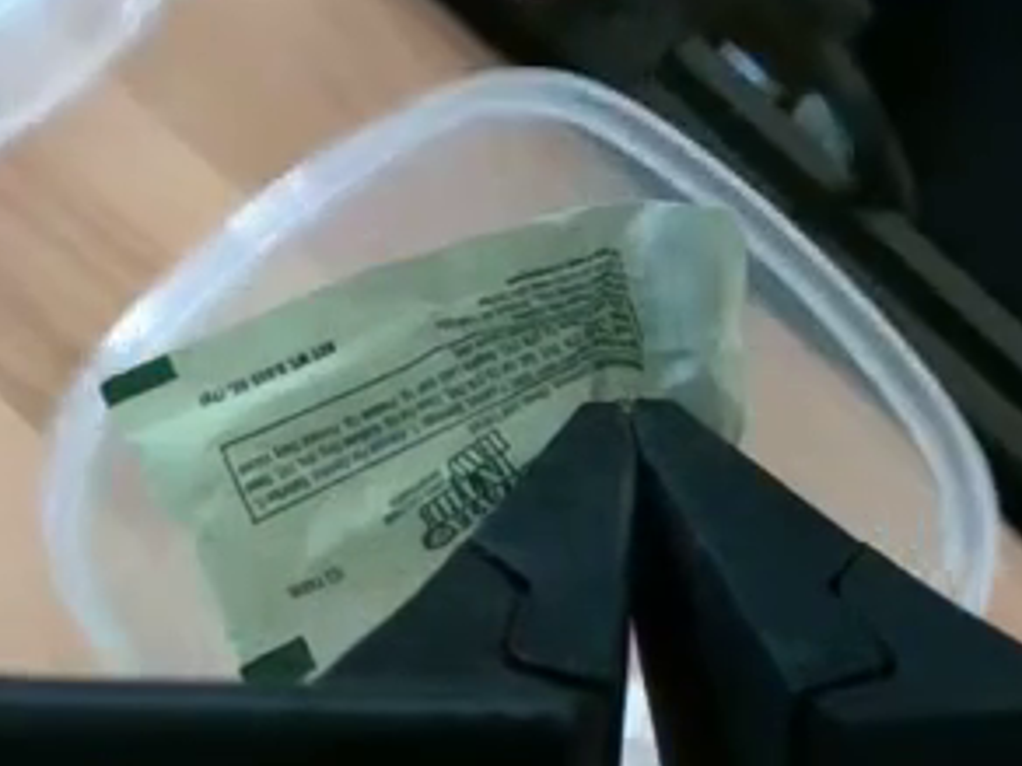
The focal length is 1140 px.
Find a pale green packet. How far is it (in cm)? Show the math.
Pixel: (341, 428)
Opposite edges: (193, 536), (742, 250)
Span in the image = √((742 - 193)² + (536 - 250)²) = 619 px
Real span ≈ 6.3 cm
Depth = focal length × real span / span in the image = 1140 × 6.3 / 619 = 11.6 cm
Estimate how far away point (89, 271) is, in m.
0.174
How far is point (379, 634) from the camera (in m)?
0.064
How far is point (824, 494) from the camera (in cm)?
17.9
